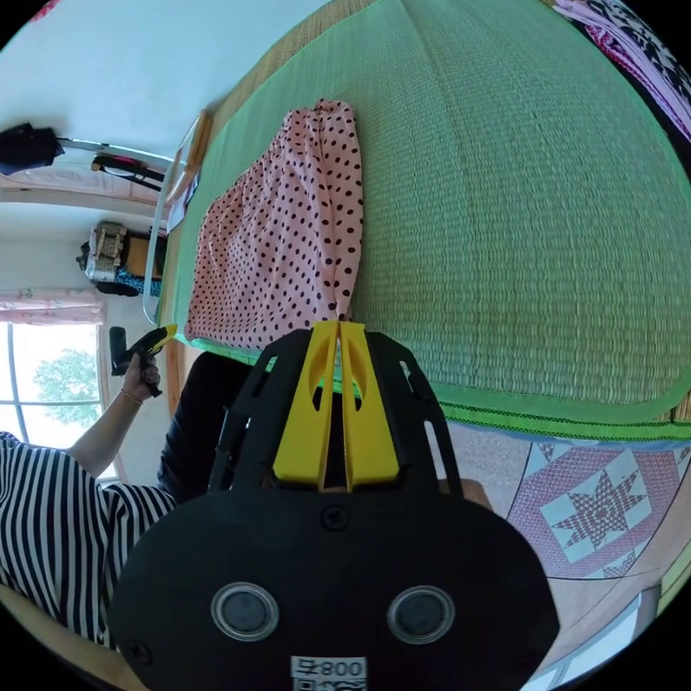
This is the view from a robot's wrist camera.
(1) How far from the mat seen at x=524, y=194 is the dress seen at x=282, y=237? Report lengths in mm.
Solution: approx 359 mm
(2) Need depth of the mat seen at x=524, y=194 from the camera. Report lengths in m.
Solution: About 0.170 m from the camera.
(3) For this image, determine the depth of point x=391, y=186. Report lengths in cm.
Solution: The camera is 26.7 cm from point x=391, y=186.
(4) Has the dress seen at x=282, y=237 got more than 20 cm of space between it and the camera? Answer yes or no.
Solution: yes
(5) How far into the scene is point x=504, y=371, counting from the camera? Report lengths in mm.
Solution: Depth: 194 mm.
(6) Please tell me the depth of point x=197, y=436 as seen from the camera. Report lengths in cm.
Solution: Roughly 55.7 cm.
